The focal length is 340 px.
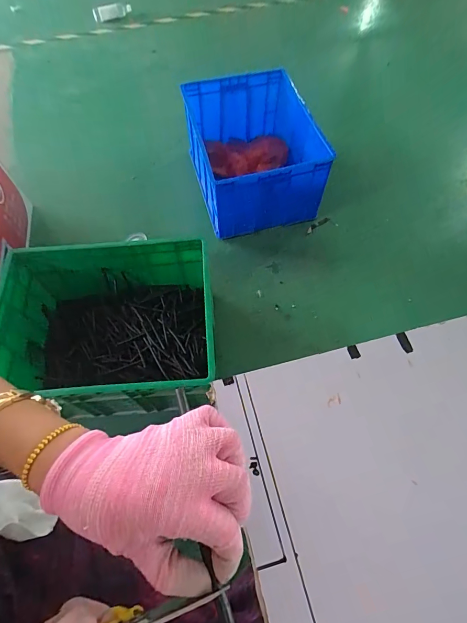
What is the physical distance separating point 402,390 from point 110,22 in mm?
2228

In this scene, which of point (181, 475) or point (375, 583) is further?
point (375, 583)

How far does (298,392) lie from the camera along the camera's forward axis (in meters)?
0.554

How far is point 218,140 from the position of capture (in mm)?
1415

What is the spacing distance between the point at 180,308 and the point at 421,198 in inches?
43.55

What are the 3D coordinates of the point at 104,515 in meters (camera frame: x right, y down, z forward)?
(-0.076, 0.121, 0.202)

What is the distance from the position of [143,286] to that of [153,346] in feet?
0.684

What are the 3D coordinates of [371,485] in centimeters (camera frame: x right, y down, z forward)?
(21.0, 26.3, 51.8)

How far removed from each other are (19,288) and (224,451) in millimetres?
923

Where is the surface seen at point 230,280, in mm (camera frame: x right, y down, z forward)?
(-10, -103, 1144)

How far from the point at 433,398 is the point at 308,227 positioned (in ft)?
2.815

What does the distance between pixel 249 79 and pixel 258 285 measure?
749 millimetres

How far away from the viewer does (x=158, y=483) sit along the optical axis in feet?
0.658

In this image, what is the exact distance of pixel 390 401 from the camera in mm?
538

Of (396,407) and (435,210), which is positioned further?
(435,210)

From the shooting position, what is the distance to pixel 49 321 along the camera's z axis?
1038 mm

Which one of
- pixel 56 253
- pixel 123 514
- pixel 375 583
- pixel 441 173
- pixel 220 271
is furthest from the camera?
pixel 441 173

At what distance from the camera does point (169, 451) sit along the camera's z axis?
22.0 cm

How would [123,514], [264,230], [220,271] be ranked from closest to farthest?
[123,514]
[220,271]
[264,230]

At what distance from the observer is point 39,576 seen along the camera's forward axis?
32.0cm

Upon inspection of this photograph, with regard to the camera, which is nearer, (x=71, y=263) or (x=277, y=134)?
(x=71, y=263)

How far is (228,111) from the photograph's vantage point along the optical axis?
132.0 cm

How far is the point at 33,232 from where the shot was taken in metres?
1.341
